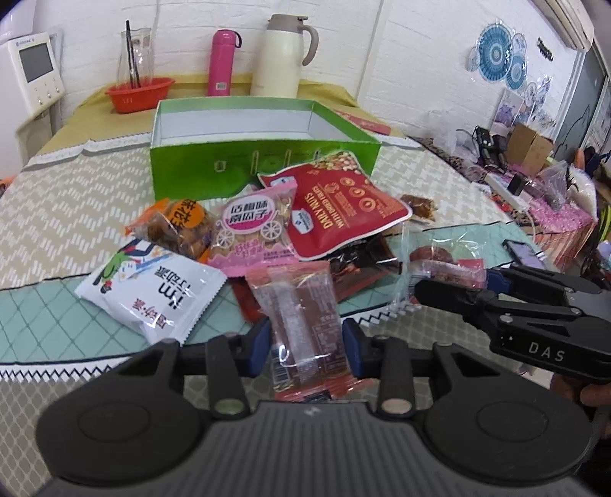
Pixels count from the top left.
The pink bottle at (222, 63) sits 58.6 centimeters from the camera.
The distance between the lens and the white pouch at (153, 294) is 16.7 centimeters.
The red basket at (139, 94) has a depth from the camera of 47.0 centimeters.
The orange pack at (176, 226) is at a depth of 20.1 centimeters.
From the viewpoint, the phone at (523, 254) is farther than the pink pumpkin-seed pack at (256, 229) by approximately 13.3 centimeters.
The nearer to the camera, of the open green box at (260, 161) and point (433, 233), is the open green box at (260, 161).
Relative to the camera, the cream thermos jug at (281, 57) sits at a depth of 60.2 centimeters.
